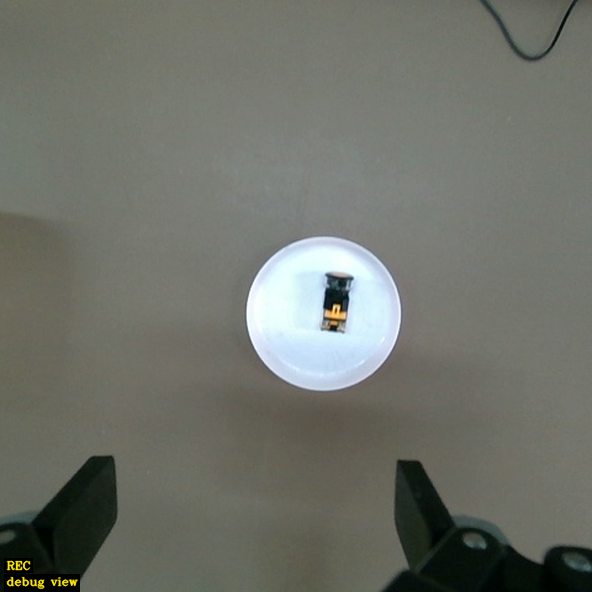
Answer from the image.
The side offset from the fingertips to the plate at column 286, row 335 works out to 9 mm to the right.
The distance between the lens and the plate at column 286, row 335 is 594 mm.
